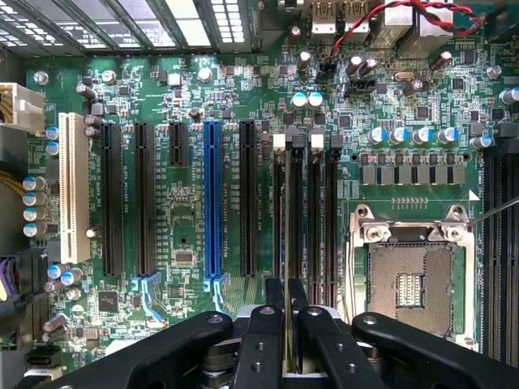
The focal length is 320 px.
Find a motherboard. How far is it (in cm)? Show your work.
Position in the image: (204, 176)
Edge pixels: (31, 204), (484, 182)
Apparent size = √((484 − 31)² + (204 − 182)²) = 454 px
Actual size ≈ 27.0 cm
Depth = focal length × actual size ÷ apparent size = 320 × 27.0 ÷ 454 = 19.0 cm
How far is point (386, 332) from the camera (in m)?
0.097
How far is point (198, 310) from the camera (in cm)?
19.5
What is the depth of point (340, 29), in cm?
18.5
